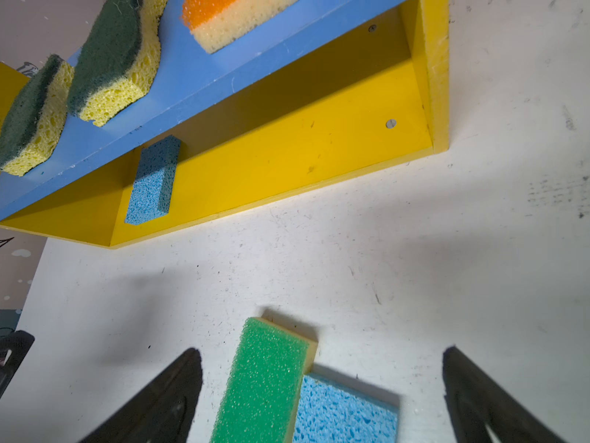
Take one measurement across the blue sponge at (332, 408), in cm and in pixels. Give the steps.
True size: about 7.6 cm
Edge pixels: (298, 408), (396, 408)
Size in the image = 396 - 298 = 98 px
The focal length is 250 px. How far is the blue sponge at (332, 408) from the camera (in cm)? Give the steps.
Distance = focal length * true size / size in the image = 250 * 7.6 / 98 = 19.4 cm
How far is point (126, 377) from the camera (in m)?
0.31
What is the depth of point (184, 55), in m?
0.17
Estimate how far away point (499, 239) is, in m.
0.18
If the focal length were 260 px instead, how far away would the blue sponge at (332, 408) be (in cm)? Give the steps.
Distance = focal length * true size / size in the image = 260 * 7.6 / 98 = 20.2 cm
